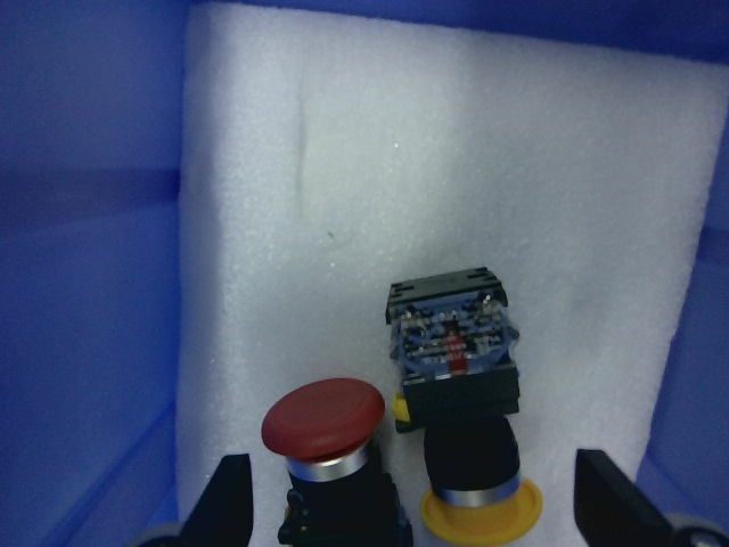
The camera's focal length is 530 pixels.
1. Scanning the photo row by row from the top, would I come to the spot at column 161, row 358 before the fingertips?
Yes.
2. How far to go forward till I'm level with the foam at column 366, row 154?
Approx. 4.1 cm.
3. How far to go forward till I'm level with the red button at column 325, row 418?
Approx. 1.8 cm.
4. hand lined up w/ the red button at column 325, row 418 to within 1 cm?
no
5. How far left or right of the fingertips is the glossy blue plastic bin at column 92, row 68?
8.5 cm left, more or less.
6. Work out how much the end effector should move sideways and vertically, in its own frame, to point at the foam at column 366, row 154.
Move the gripper 1.3 cm left and 9.7 cm up.
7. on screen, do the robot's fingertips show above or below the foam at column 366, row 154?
In the photo, the robot's fingertips are below the foam at column 366, row 154.
